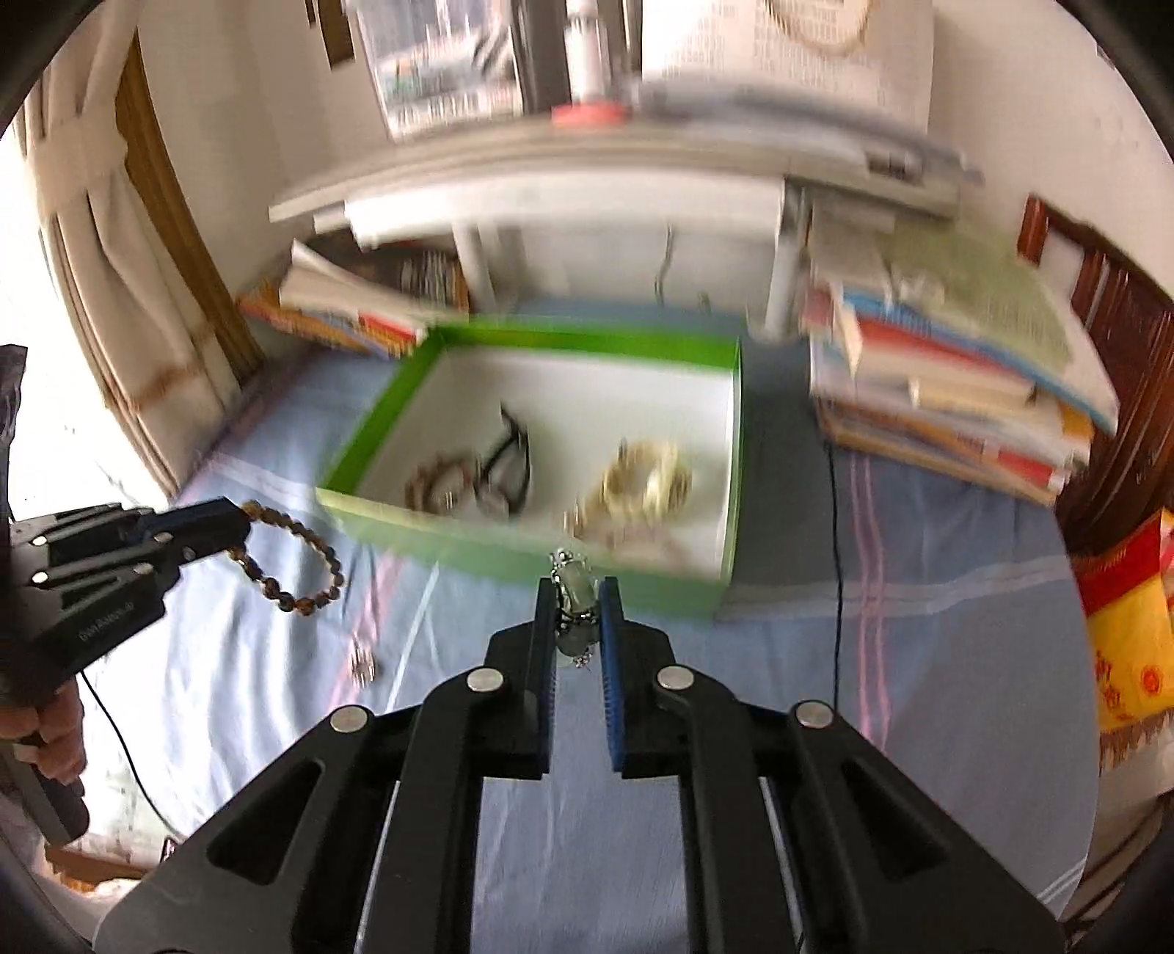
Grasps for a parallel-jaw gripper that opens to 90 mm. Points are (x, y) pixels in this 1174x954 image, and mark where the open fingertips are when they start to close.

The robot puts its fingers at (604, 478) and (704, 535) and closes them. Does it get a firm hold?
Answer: No

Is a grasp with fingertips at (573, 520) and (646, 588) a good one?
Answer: No

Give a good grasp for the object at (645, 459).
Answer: [[594, 472], [675, 530]]

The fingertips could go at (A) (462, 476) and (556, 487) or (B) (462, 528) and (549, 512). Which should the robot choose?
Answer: A

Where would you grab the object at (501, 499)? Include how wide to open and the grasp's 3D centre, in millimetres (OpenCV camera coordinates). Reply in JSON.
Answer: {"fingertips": [[462, 489], [546, 462]], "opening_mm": 71, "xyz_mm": [-62, -1, 360]}

